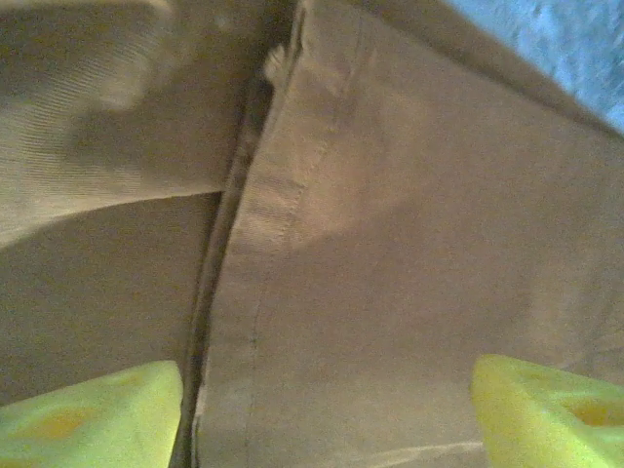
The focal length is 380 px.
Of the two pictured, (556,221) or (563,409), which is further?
(556,221)

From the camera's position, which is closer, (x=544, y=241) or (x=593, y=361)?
(x=544, y=241)

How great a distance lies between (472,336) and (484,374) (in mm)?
131

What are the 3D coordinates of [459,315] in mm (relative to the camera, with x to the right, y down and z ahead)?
(74, 42, 198)

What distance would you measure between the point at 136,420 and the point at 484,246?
6.79 inches

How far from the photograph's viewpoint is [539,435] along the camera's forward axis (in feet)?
0.212

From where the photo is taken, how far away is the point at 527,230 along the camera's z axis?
0.202 m

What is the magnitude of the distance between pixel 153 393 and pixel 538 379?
78 millimetres

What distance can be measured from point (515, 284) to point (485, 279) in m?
0.025

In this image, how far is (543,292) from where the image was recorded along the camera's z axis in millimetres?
224

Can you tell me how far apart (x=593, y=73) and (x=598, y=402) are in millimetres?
225

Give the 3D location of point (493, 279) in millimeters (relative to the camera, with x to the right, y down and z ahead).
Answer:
(94, 24, 202)

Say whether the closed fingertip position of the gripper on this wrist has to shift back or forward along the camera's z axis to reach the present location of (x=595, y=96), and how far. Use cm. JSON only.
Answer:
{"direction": "forward", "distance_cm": 13.4}

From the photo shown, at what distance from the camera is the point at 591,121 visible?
0.227 meters

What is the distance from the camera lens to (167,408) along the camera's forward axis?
0.284ft

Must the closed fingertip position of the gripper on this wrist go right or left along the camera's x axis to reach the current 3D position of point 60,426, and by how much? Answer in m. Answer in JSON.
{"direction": "left", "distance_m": 0.050}

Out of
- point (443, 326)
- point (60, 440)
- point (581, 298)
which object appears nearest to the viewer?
point (60, 440)

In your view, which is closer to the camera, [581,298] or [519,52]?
[519,52]

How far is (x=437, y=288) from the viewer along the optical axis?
187 mm

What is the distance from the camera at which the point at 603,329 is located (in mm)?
269

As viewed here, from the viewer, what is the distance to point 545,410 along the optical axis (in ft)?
0.208

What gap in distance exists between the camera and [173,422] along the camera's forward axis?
88 mm

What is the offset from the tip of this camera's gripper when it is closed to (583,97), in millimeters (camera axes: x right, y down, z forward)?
(156, -116, 130)

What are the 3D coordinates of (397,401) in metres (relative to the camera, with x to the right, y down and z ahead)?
(0.040, 0.083, 0.190)

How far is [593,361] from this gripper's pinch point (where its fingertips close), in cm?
26.7

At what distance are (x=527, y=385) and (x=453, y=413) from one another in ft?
0.517

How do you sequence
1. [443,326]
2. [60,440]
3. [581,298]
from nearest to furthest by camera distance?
[60,440] → [443,326] → [581,298]
